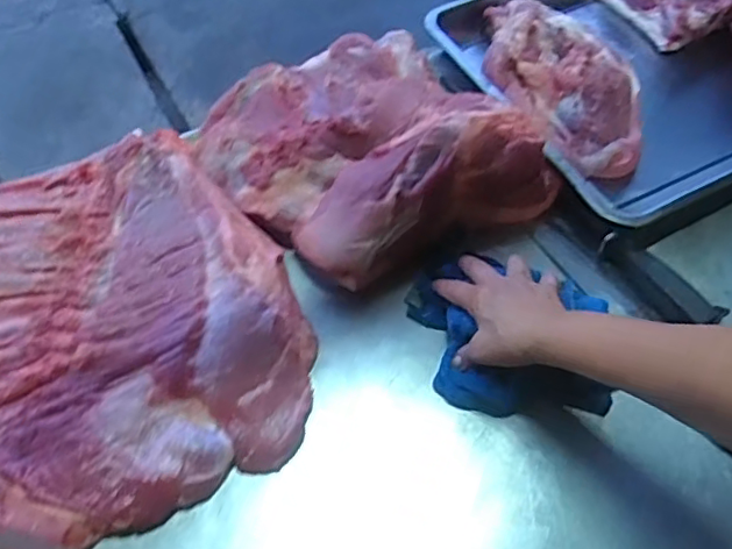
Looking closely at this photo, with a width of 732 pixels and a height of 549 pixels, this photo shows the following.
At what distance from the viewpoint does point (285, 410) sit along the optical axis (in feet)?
1.893

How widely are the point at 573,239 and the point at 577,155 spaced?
0.333 ft

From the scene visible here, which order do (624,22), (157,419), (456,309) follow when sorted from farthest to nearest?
(624,22) → (456,309) → (157,419)

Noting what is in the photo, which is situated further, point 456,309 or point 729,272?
point 729,272

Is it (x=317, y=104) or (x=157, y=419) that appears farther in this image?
(x=317, y=104)

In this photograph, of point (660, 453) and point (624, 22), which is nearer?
point (660, 453)

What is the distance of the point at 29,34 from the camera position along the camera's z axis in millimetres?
2055

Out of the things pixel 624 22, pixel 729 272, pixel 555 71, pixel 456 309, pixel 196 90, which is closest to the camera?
pixel 456 309

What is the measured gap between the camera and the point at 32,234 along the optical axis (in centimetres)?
61.3

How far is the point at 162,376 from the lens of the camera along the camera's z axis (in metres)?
0.565

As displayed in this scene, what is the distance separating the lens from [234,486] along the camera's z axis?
0.562 metres

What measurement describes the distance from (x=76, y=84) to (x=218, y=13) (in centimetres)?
48.2

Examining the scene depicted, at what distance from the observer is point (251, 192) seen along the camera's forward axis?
25.76 inches

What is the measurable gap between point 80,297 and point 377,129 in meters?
0.336

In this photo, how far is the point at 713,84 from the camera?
0.843 metres

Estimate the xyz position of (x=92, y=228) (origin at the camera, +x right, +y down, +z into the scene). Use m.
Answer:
(-0.264, -0.044, 0.621)

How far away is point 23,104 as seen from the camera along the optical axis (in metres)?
1.899

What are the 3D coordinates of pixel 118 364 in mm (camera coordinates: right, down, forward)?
(-219, 79, 568)

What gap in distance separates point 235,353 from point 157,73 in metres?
1.606

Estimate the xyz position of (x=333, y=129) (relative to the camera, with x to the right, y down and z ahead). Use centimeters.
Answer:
(-3.4, -14.9, 67.3)

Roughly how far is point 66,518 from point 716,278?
650 mm

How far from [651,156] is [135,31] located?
1727 millimetres

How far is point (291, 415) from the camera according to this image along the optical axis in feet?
1.892
